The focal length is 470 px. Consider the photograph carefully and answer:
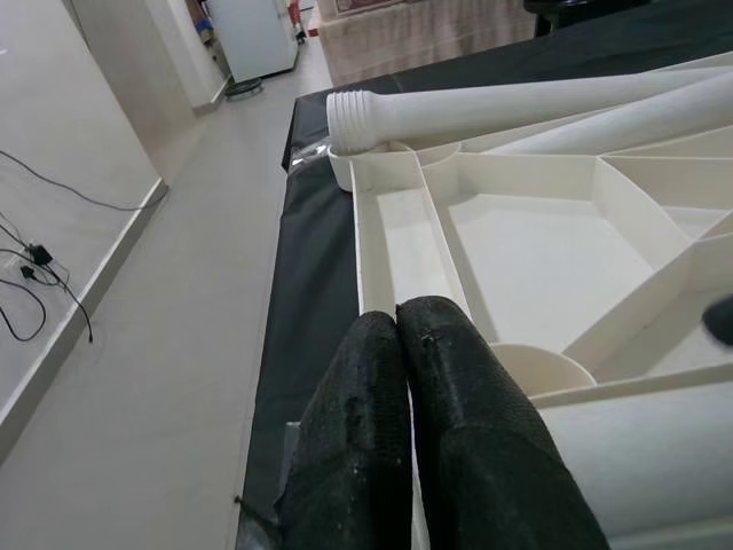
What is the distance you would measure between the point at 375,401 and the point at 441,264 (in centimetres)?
23.7

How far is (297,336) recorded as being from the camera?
29.0cm

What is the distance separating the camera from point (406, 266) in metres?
0.310

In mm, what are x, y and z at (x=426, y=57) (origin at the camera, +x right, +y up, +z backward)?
(151, 602, -1294)

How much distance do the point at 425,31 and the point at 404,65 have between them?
0.101 metres

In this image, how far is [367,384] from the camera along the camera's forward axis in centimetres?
7.1

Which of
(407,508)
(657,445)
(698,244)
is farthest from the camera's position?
(698,244)

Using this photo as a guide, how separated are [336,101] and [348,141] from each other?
1.40 inches

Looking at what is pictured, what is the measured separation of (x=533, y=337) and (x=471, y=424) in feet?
0.637

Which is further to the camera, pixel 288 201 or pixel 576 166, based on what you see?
pixel 288 201

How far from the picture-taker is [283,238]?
0.395 meters

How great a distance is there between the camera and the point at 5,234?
133.4 centimetres

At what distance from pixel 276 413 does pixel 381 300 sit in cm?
8.6

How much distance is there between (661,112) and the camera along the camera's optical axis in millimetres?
330

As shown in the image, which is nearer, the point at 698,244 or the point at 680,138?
the point at 698,244

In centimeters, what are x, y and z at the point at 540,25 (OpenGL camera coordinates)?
(38.7, 57.5, -107.4)

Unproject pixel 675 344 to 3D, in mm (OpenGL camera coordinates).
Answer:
(144, -33, -222)

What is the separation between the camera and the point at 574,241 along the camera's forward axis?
0.300m

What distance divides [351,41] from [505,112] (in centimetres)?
101.9

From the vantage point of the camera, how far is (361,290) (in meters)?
0.250

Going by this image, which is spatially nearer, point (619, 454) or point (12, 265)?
point (619, 454)

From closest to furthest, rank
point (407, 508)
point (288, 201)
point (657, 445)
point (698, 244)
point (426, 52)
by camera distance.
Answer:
point (407, 508) < point (657, 445) < point (698, 244) < point (288, 201) < point (426, 52)

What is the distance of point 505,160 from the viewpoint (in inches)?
13.94
